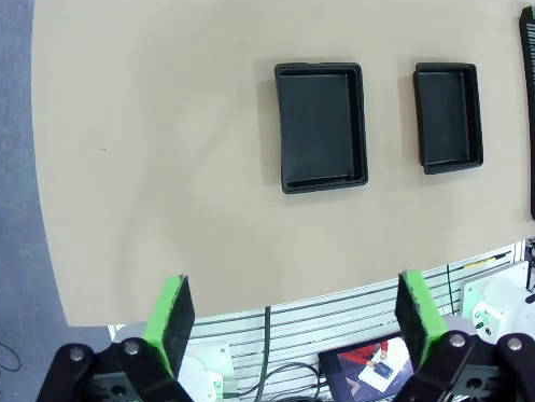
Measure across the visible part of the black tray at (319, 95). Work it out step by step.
Real span ≈ 18.8 cm
Opposite edges: (317, 64), (325, 188)
Span in pixels = √((325 − 317)² + (188 − 64)²) = 124 px
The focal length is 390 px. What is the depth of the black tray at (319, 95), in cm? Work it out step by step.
Distance = focal length × real span / span in pixels = 390 × 18.8 / 124 = 59.1 cm
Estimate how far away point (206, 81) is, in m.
0.549
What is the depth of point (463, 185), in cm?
69.1
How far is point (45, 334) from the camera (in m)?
1.289
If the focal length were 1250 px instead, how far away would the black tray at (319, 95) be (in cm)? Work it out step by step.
Distance = focal length × real span / span in pixels = 1250 × 18.8 / 124 = 189.5 cm
